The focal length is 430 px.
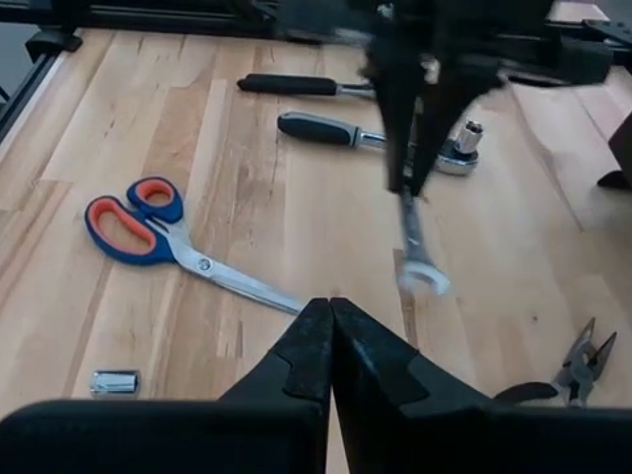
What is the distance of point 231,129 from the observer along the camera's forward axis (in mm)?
431

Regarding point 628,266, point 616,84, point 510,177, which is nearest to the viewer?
point 628,266

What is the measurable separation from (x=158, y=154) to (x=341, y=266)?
0.206 m

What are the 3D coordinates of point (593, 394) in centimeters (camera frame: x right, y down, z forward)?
(18.9, 10.8, 30.1)

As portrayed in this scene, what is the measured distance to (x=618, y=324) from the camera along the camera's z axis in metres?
0.339

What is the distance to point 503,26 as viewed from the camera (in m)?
0.225

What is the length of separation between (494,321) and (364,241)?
11.6cm

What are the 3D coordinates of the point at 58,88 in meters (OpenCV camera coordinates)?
(-0.280, -0.161, 0.442)

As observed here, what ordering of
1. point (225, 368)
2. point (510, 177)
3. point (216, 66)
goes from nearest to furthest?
1. point (225, 368)
2. point (510, 177)
3. point (216, 66)

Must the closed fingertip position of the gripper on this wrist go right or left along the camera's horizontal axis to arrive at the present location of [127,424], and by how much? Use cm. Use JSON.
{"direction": "left", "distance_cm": 1.9}

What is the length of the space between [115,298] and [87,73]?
30.5cm

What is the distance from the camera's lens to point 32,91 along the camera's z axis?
43.4 centimetres

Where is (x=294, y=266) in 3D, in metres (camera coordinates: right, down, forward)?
(-0.018, 0.023, 0.336)

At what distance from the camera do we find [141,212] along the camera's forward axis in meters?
0.341

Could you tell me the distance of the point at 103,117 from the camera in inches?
16.56

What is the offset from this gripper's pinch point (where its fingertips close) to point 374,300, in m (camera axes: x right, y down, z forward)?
(0.040, 0.029, 0.216)

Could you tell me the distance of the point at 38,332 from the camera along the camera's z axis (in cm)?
27.7

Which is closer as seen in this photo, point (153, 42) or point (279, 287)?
point (279, 287)

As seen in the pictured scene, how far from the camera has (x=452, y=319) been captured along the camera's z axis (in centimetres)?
32.4

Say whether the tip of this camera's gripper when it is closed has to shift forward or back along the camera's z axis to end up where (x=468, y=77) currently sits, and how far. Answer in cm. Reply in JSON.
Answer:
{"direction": "forward", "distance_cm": 12.5}

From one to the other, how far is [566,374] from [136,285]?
310 millimetres

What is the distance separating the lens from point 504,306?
1.105 ft

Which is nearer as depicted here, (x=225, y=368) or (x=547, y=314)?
(x=225, y=368)

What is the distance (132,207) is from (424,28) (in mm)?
261

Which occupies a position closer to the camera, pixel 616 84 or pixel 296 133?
pixel 296 133

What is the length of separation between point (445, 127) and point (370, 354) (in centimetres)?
20.5

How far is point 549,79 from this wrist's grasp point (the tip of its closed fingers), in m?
0.216
